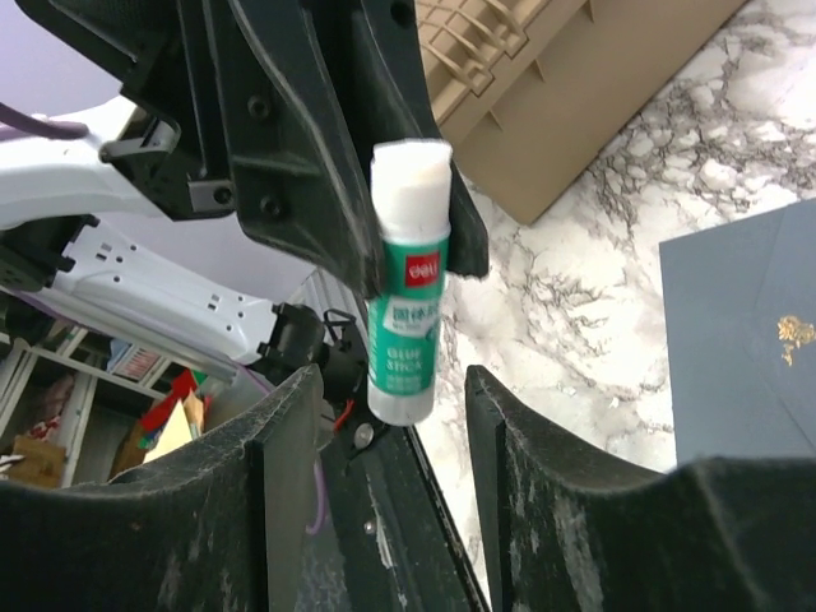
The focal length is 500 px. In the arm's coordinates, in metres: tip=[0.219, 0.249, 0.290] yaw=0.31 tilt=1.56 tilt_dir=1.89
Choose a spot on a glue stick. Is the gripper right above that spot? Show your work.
Glue stick: at (409, 168)
Where the gripper would land: (695, 551)
Error right in the picture ≈ 0.048 m (as if seen from straight overhead; perspective puts the point's pixel left of the landing spot)
Error up in the picture ≈ 0.007 m
Picture right, in the arm's axes = (cos(yaw), sin(yaw)) = (cos(0.31), sin(0.31)) = (0.952, 0.305)
Picture up, in the arm's axes = (-sin(yaw), cos(yaw)) = (-0.305, 0.952)
Move = error right × picture right + error up × picture up = 0.048 × (0.952, 0.305) + 0.007 × (-0.305, 0.952) = (0.044, 0.021) m
Target = tip + move = (0.219, 0.249) + (0.044, 0.021) = (0.263, 0.270) m
Length of the move = √(0.044² + 0.021²) = 0.049 m
Lined up (within 0.02 m)? 0.049 ≥ 0.02, so no
